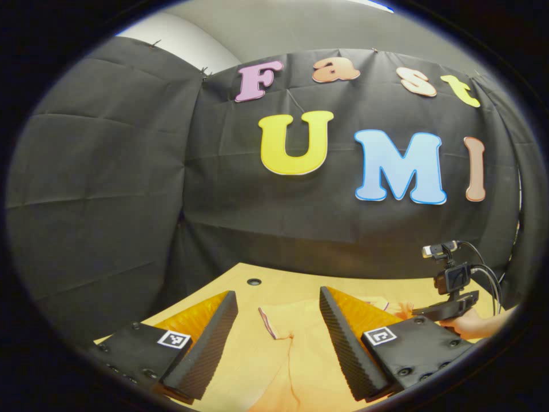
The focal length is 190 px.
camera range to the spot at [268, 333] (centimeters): 37.0
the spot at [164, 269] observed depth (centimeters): 88.4
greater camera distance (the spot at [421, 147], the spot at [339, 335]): spot at [421, 147]
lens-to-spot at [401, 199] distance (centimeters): 61.6
